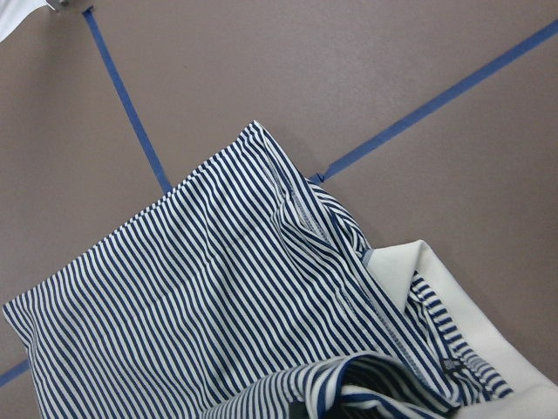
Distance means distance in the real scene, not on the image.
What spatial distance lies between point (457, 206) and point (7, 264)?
1.414ft

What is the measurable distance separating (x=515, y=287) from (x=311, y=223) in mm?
150

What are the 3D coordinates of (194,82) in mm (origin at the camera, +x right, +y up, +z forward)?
(-87, 128, 410)

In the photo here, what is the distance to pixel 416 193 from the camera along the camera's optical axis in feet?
1.035

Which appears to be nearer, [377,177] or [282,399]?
[282,399]

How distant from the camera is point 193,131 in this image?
39.3 centimetres

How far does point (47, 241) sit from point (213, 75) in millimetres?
236

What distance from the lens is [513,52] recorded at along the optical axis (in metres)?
0.324

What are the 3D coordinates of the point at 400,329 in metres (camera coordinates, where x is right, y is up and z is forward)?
(0.085, -0.085, 0.284)

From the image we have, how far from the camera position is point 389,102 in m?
0.343

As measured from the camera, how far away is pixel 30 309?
1.259ft

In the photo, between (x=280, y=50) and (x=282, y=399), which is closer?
(x=282, y=399)

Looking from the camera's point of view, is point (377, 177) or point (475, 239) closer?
point (475, 239)

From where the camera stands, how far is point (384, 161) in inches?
12.99

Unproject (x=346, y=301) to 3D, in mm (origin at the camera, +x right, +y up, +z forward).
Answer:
(49, -69, 299)

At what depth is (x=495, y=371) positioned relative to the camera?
260mm

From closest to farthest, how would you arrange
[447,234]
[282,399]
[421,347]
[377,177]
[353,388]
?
[353,388], [282,399], [421,347], [447,234], [377,177]

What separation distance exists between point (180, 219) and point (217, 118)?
106 mm

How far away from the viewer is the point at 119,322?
14.00 inches

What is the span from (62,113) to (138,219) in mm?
179

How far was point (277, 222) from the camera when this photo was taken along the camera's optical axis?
324mm

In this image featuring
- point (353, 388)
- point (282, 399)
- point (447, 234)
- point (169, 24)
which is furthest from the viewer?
point (169, 24)

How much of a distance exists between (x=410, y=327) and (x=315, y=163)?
151 millimetres
